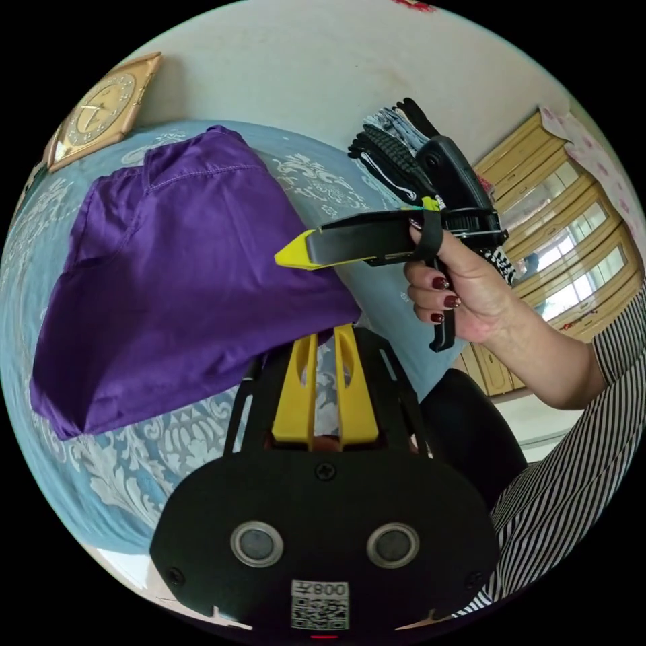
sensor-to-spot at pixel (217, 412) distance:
15cm.
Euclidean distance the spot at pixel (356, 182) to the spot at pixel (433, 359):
64cm.
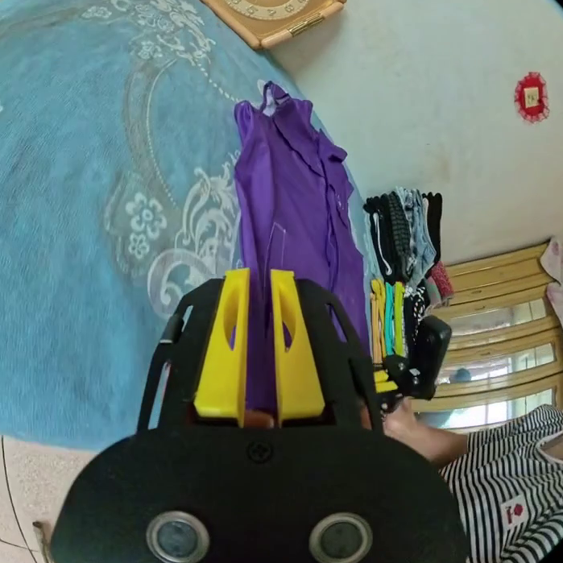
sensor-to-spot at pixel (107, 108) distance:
14cm.
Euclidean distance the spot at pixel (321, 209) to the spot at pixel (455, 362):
197cm.
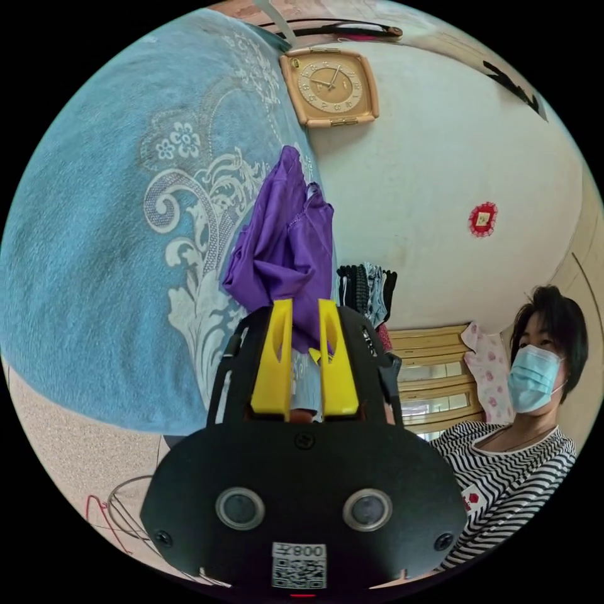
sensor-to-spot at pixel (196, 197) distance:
12cm.
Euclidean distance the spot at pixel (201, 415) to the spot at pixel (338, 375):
13cm.
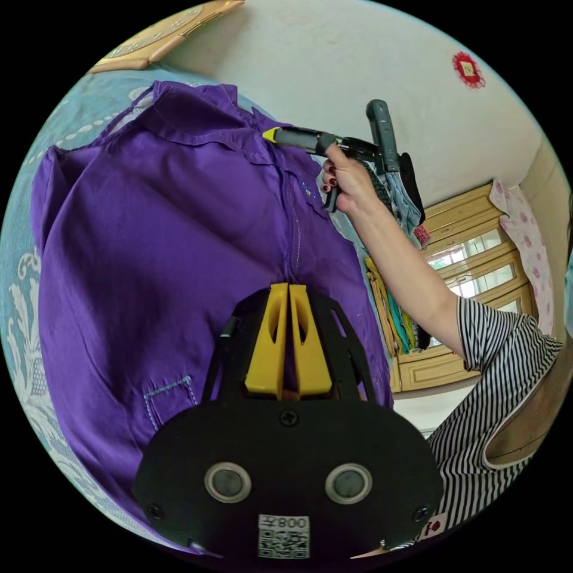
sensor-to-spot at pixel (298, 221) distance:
24cm.
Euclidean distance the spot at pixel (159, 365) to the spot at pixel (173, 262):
7cm.
